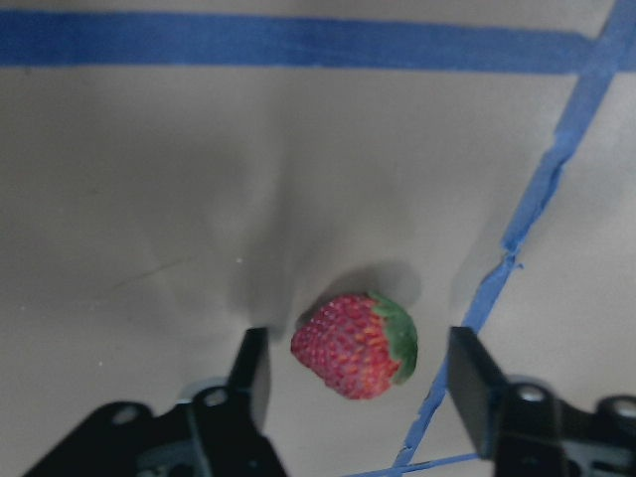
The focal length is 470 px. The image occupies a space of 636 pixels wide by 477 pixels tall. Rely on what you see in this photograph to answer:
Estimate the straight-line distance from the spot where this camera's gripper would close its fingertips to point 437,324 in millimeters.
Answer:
33

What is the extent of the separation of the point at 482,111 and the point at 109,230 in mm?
95

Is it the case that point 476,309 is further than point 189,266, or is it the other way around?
point 476,309

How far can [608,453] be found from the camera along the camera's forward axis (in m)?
0.10

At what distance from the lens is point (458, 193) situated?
12.9cm

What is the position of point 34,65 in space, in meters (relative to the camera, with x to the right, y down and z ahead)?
(-0.054, -0.032, 0.085)

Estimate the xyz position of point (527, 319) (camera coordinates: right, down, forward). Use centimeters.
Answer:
(7.9, 3.2, 18.2)

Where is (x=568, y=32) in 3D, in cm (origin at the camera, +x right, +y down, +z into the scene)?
(5.4, -4.6, 10.3)

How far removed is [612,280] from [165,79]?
171 mm

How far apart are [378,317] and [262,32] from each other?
81mm

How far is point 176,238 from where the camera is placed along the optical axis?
11.9 centimetres

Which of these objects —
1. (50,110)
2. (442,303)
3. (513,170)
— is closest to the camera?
(50,110)

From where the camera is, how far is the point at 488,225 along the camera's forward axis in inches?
5.51

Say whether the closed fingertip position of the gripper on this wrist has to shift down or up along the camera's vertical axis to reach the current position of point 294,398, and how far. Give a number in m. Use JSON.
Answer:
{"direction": "down", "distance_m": 0.026}

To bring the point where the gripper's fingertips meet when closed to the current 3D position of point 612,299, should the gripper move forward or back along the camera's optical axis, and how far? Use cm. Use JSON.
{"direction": "forward", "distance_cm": 2.6}

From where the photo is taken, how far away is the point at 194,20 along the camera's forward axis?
86 mm

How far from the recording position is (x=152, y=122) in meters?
0.10

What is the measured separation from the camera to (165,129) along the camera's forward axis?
0.10 meters

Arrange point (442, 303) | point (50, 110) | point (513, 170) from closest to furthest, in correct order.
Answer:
point (50, 110), point (513, 170), point (442, 303)

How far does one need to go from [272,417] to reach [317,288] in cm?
8.0

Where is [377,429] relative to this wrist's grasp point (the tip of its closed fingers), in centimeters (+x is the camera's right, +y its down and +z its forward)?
(1.3, 5.4, 6.4)

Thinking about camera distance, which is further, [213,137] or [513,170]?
[513,170]

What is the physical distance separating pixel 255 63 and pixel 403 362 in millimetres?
89

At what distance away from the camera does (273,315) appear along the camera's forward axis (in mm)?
148

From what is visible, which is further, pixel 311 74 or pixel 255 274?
pixel 255 274

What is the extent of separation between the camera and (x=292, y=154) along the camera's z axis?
109 mm

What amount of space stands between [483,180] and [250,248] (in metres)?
0.07
